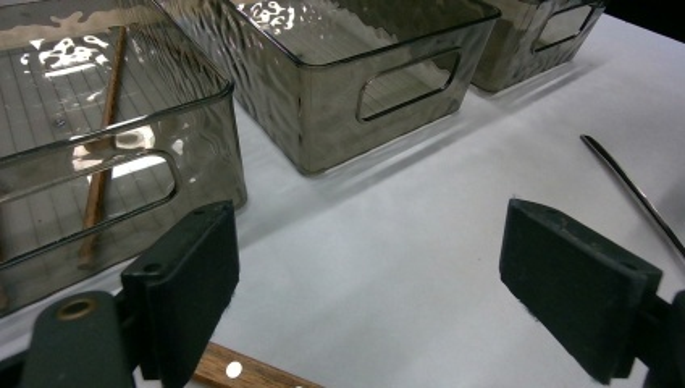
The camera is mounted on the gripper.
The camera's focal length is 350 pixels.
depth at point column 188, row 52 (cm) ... 18.2
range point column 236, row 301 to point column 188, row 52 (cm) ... 13.0
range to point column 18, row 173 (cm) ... 11.5
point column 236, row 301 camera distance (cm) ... 16.6
